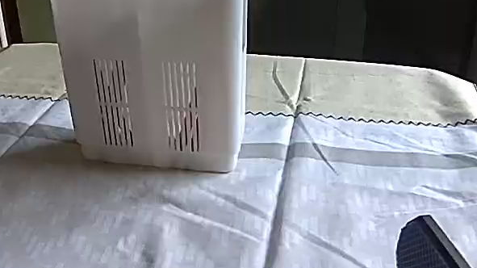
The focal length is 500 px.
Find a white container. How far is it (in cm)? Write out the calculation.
Pixel: (155, 54)
Edge pixels: (62, 62), (246, 65)
Span in the image = √((246 − 62)² + (65 − 62)²) = 184 px
Real span ≈ 13.8 cm
Distance = focal length × real span / span in the image = 500 × 13.8 / 184 = 37.5 cm
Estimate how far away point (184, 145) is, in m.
0.385
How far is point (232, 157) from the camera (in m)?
0.383
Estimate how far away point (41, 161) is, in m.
0.414
